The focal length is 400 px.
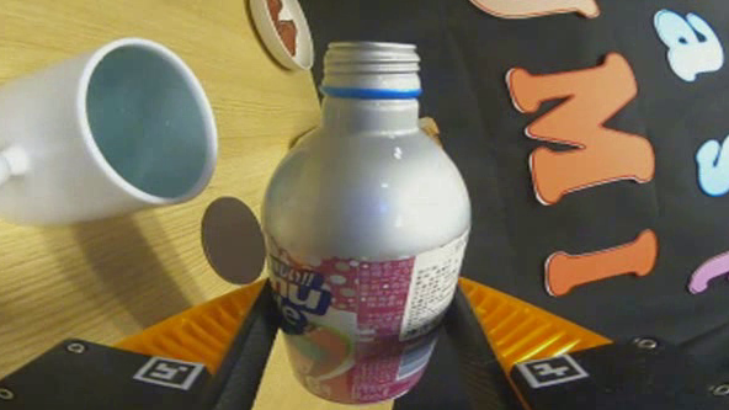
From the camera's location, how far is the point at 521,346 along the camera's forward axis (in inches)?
3.99

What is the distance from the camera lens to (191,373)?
8.0 centimetres

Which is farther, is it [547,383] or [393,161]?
[393,161]

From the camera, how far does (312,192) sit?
4.19 inches

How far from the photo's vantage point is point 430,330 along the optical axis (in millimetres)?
135

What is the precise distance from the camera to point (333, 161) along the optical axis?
10.6 centimetres

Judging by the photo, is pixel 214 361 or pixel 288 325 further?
pixel 288 325

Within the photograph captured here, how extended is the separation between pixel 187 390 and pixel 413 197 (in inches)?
3.14

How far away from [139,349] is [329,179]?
0.263 feet

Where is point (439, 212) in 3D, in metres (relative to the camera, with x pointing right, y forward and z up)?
(0.021, 0.109, -0.003)

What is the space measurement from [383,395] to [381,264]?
8.5 centimetres

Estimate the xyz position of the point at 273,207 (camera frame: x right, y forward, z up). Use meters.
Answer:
(-0.026, 0.114, -0.001)

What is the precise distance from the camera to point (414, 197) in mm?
105

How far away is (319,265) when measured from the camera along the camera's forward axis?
109 millimetres

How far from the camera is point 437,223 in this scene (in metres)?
0.109

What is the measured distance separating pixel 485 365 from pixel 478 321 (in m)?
0.024

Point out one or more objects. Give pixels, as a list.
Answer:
- coaster (280,21)
- cup (94,134)
